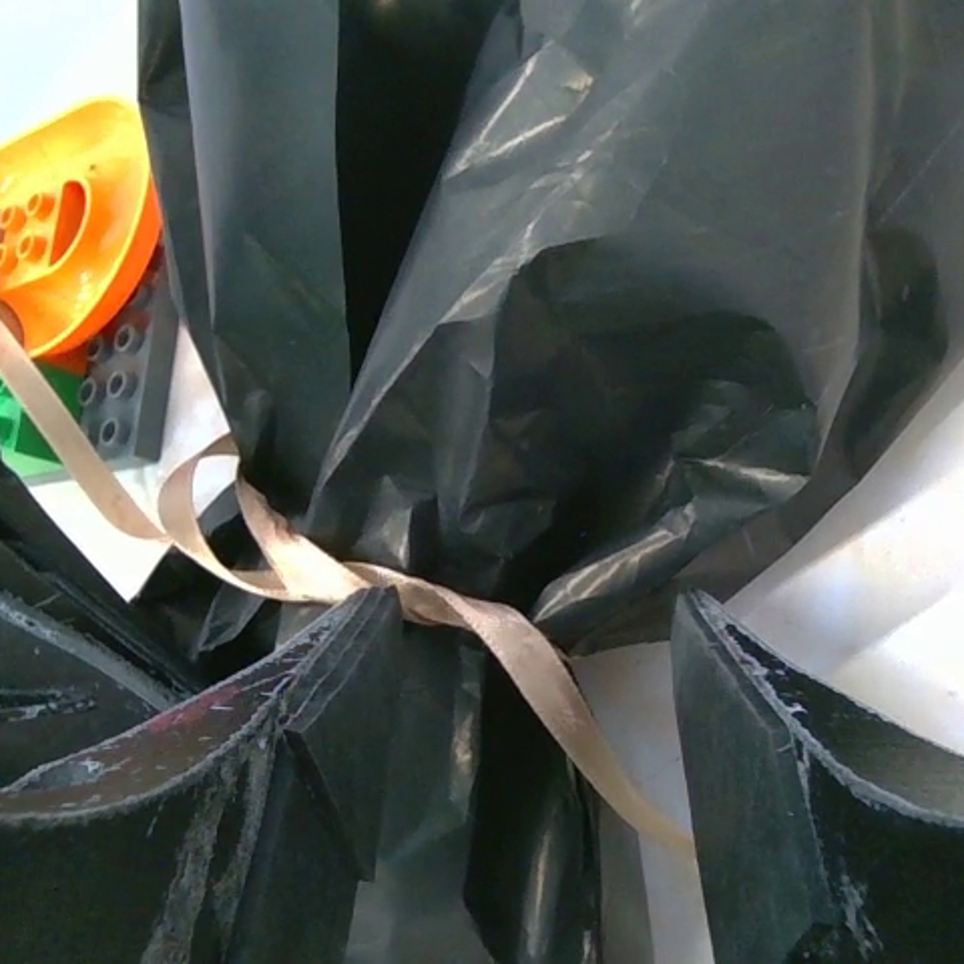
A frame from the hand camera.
Measured against the claw, the tan ribbon lies left.
In this image, the depth of the tan ribbon is roughly 16.2cm.
